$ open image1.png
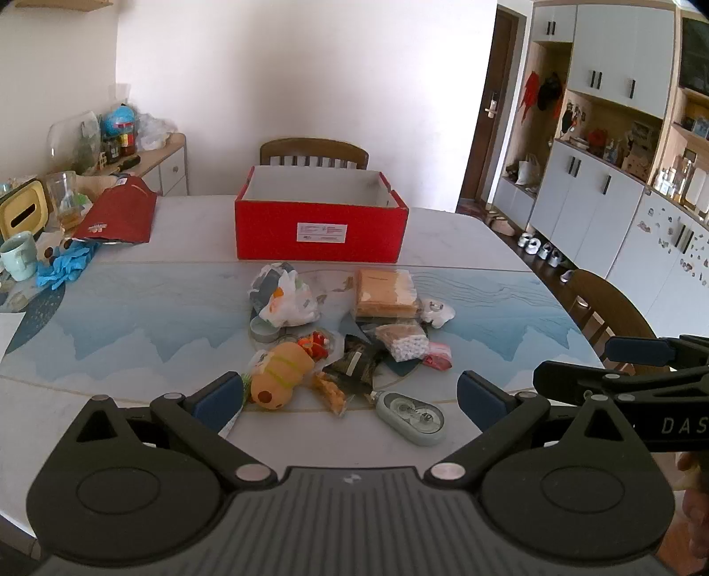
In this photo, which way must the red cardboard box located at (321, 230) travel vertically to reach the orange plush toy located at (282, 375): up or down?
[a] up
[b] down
b
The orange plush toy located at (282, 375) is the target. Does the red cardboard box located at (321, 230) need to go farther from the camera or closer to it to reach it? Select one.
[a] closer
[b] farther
a
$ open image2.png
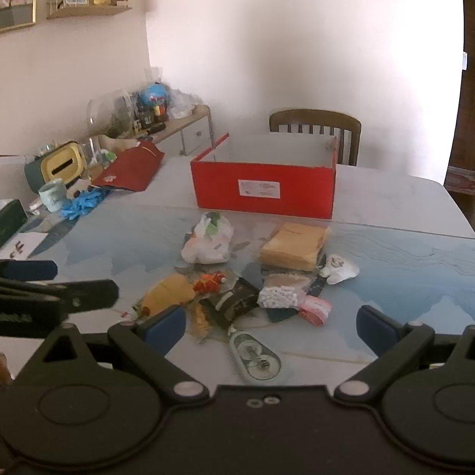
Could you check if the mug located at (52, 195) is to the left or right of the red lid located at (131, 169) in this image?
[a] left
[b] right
a
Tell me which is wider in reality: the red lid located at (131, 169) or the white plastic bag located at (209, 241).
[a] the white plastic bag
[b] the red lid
b
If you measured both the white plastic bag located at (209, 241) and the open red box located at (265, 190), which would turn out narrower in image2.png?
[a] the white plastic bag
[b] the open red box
a
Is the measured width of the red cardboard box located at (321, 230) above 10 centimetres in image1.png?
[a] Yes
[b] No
a
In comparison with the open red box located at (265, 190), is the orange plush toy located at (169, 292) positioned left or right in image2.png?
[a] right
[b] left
b
